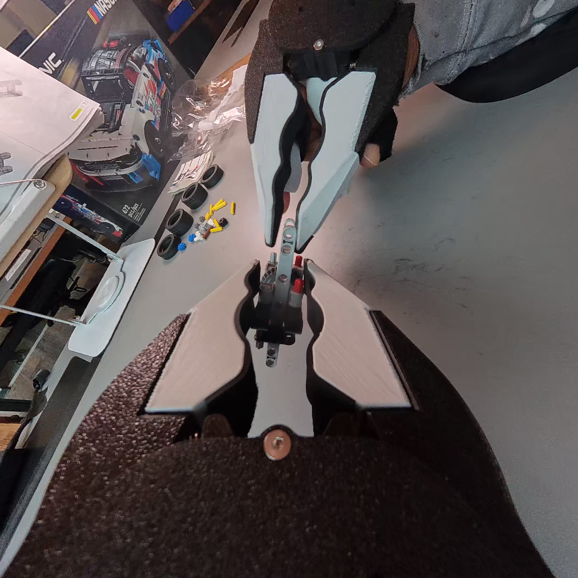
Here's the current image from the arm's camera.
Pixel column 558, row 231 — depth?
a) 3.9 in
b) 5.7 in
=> b
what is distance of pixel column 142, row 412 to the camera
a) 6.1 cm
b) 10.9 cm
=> a
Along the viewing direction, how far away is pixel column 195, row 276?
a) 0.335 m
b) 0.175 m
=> a
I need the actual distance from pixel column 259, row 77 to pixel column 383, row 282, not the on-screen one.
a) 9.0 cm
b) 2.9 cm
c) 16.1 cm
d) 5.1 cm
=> c
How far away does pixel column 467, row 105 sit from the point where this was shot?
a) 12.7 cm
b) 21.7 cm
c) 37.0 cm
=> b
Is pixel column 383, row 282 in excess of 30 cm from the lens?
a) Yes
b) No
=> b
